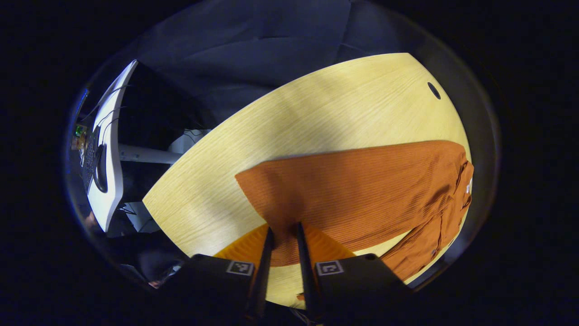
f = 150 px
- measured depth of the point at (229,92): 0.622 m
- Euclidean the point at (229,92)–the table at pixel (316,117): 0.707 m
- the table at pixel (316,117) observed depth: 0.132 m
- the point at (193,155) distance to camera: 0.122 m
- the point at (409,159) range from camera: 0.139 m
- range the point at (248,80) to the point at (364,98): 0.584 m
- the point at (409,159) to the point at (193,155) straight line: 0.252 m
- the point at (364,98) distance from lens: 0.136 m
